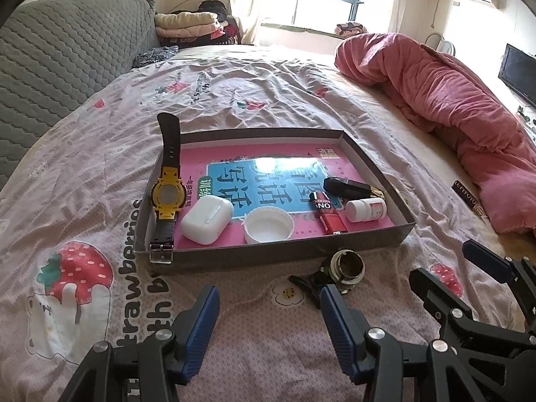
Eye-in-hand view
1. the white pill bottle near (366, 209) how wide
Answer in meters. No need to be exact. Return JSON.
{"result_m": 0.03}
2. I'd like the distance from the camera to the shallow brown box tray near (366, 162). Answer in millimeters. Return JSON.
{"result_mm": 322}
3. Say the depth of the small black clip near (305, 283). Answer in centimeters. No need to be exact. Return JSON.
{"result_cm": 22}
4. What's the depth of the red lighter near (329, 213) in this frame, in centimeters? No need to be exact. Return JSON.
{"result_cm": 26}
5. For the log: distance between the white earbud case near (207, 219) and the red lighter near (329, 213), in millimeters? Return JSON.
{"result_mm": 135}
